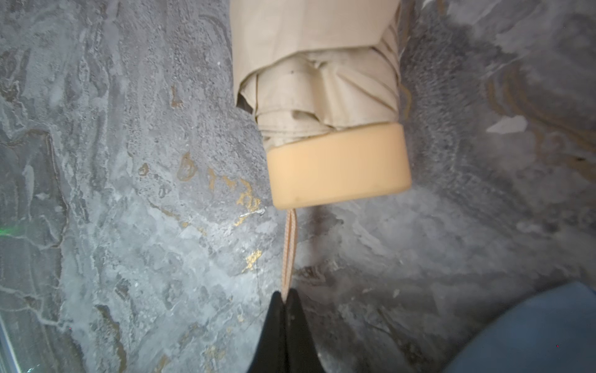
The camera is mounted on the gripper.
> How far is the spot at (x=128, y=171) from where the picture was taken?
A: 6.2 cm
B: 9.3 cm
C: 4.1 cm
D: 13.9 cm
D
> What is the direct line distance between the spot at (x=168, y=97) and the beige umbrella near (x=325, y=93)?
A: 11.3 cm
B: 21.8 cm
A
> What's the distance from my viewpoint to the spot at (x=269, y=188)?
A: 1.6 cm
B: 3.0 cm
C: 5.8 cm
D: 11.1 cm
D
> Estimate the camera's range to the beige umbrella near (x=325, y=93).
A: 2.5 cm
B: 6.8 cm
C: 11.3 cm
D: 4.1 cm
B
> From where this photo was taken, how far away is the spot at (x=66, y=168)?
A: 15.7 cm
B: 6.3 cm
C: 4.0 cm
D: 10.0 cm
A
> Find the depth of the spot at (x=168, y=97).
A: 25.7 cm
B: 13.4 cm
B
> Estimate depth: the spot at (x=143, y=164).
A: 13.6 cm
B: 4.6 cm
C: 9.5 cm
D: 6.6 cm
A
